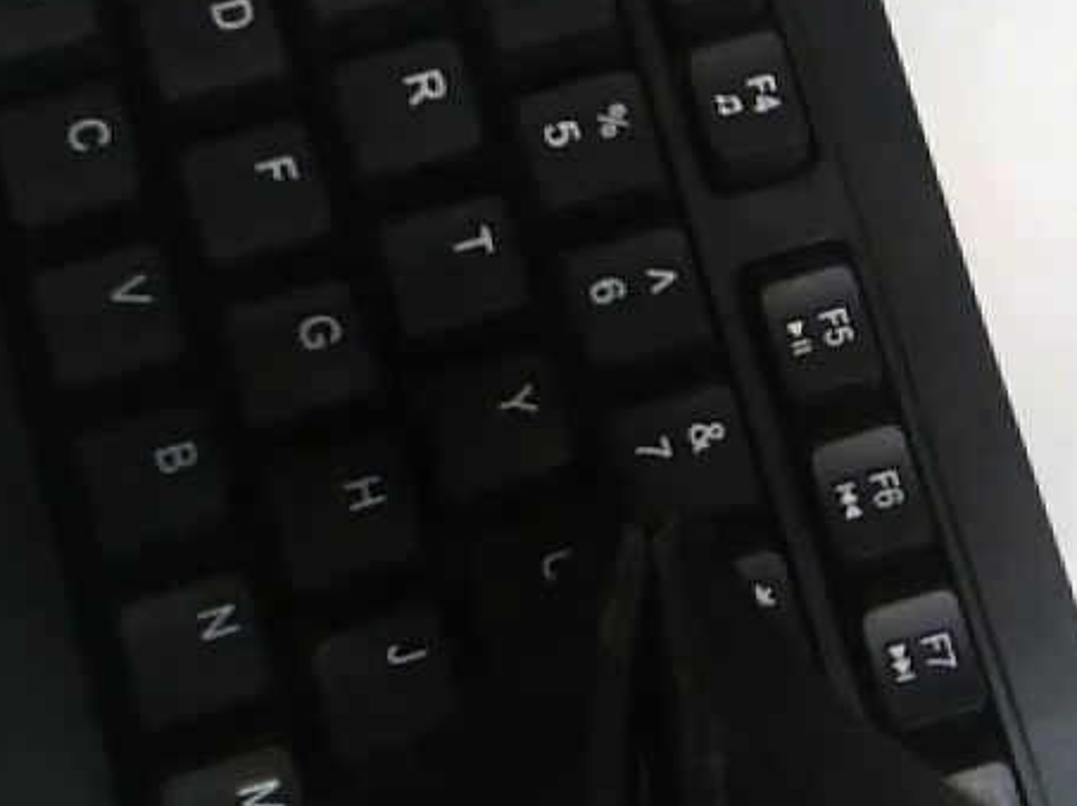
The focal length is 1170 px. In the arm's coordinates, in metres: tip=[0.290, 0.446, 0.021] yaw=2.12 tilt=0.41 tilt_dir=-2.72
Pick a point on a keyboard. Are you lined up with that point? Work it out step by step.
Keyboard: pixel (393, 162)
Spot straight below the gripper: (640, 650)
Offset right in the picture ≈ -0.029 m
Offset up in the picture ≈ 0.054 m
Picture right, in the arm's axes = (cos(yaw), sin(yaw)) = (cos(2.12), sin(2.12)) = (-0.522, 0.853)
Picture up, in the arm's axes = (-sin(yaw), cos(yaw)) = (-0.853, -0.522)
Move = offset right × picture right + offset up × picture up = -0.029 × (-0.522, 0.853) + 0.054 × (-0.853, -0.522) = (-0.031, -0.053) m
New position = tip + move = (0.290, 0.446) + (-0.031, -0.053) = (0.259, 0.393) m
Distance to move = √((-0.031)² + (-0.053)²) = 0.061 m
Lined up (within 0.02 m)? 0.061 ≥ 0.02, so no
